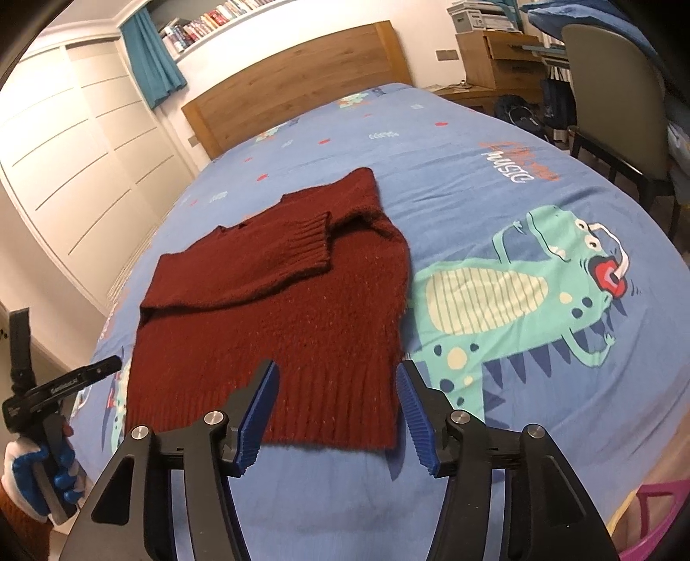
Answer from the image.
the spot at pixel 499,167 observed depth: 38 centimeters.
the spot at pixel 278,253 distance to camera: 37 centimeters.
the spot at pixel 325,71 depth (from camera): 132 centimeters.
